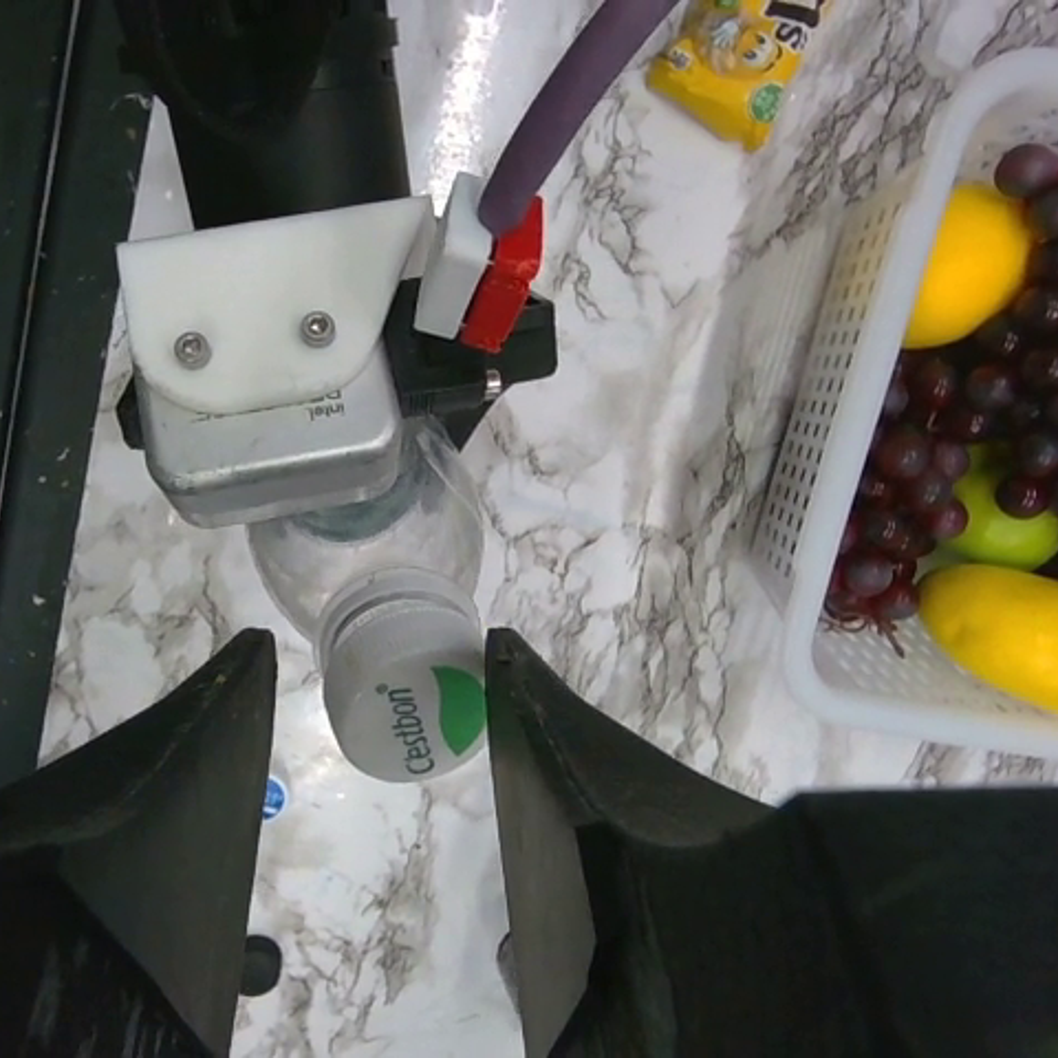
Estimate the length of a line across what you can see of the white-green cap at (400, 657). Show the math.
Physical size ~ 4.0 cm
Opposite edges: (396, 565), (406, 783)
Size in the image = sqrt((406 - 396)**2 + (783 - 565)**2) = 218 px
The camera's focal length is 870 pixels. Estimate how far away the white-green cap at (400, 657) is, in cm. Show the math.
Depth = focal length * physical size / size in the image = 870 * 4.0 / 218 = 16.0 cm
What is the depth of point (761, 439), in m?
0.437
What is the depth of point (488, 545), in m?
0.429
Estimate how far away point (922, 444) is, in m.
0.367
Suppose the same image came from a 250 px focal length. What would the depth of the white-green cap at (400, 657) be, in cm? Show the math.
Depth = focal length * physical size / size in the image = 250 * 4.0 / 218 = 4.6 cm
